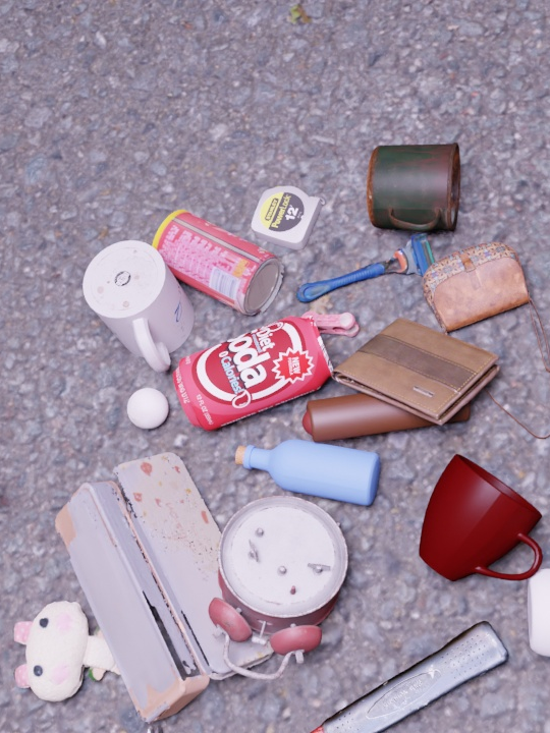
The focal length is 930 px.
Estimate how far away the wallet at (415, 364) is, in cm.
84.5
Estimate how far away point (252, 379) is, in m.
0.85
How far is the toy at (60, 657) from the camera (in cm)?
84.3
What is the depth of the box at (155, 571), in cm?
85.0
